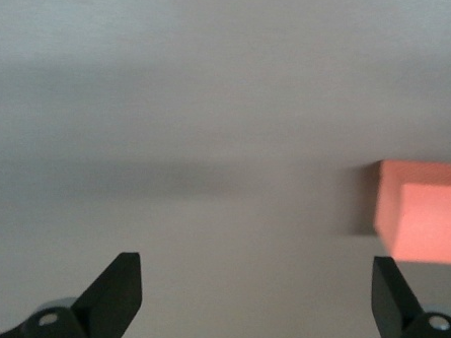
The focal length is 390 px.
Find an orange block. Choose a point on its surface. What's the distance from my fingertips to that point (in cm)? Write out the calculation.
Where the fingertips would meet: pixel (257, 277), depth: about 16.4 cm
Orange block: pixel (424, 223), depth: about 29.2 cm
Ahead = object depth - fingertip depth = 29.2 - 16.4 = 12.8 cm
Right of the fingertips: about 11.7 cm
Down from the fingertips: about 0.8 cm
Distance = sqrt(ahead^2 + right^2 + down^2) = sqrt(12.8^2 + 11.7^2 + 0.8^2) = 17.4 cm
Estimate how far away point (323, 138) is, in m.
0.338
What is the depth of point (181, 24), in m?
0.318
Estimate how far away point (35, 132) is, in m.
0.341
